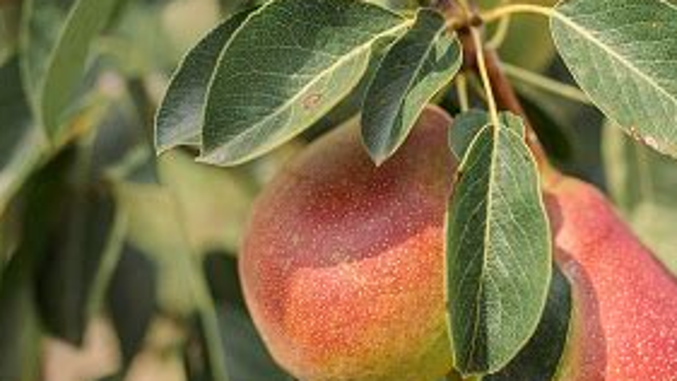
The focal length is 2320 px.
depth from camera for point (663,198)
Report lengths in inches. 26.0 in.
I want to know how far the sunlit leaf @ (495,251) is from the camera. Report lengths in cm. 53.1 cm.
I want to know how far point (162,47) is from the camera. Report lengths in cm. 73.8 cm.
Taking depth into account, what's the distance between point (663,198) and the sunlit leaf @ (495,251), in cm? 14.1 cm.
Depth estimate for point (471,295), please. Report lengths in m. 0.527 m.
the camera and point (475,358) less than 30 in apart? Yes.
